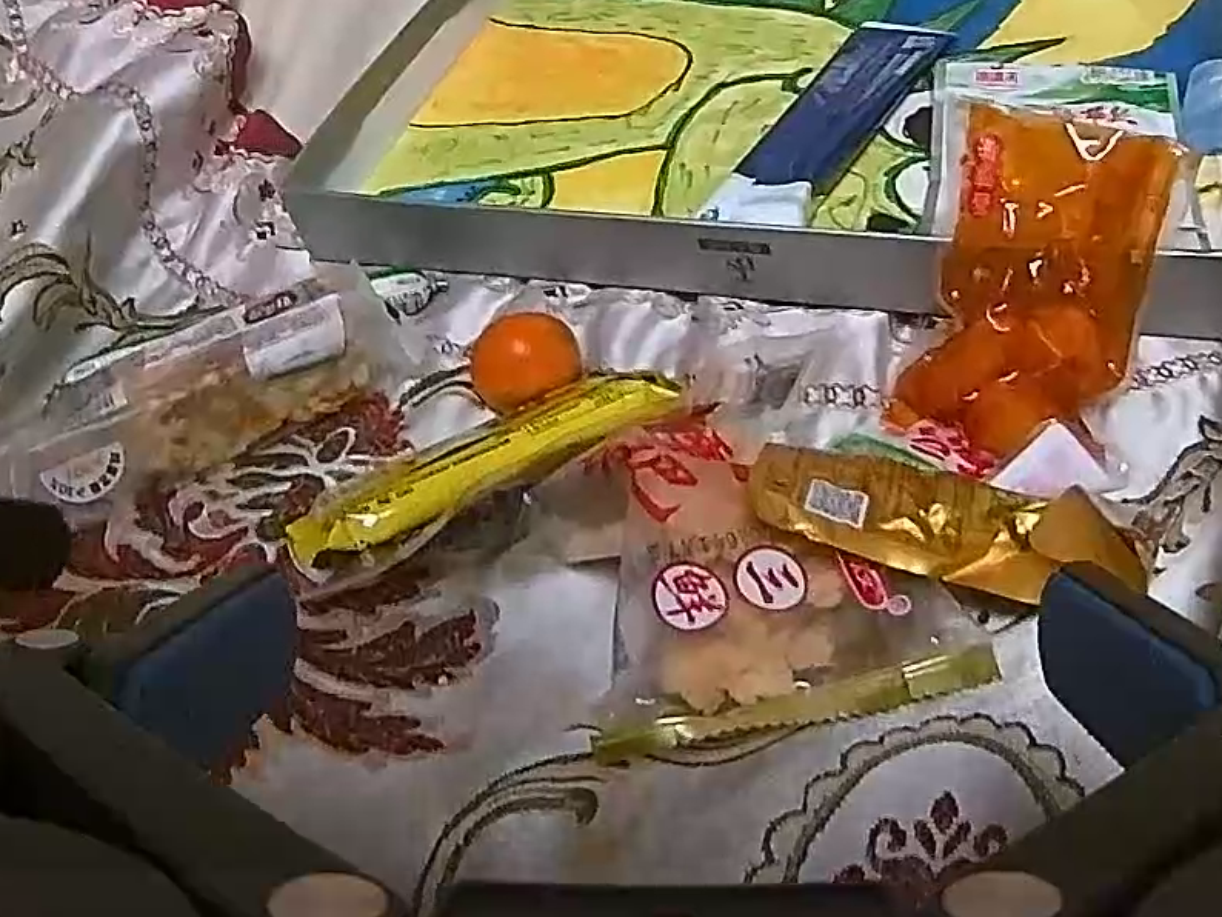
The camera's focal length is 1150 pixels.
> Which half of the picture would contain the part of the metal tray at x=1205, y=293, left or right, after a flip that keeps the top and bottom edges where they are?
Left
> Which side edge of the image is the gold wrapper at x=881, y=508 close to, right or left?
Right
